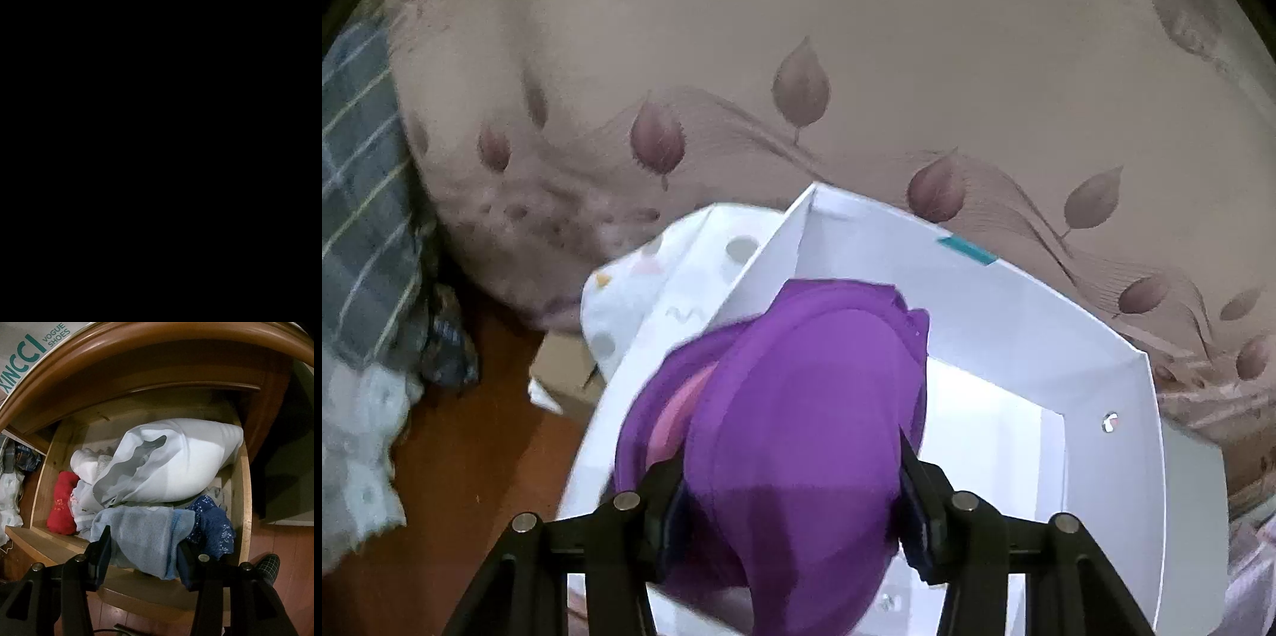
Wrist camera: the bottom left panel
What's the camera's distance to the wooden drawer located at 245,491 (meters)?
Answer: about 0.143 meters
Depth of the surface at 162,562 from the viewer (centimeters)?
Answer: about 9.0 centimeters
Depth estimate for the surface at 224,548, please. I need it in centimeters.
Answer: about 10.0 centimeters
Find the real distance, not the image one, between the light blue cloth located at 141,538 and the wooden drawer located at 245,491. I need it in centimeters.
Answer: about 12.0 centimeters
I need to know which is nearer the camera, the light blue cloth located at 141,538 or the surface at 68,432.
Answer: the light blue cloth located at 141,538
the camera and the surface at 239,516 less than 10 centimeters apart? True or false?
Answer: false
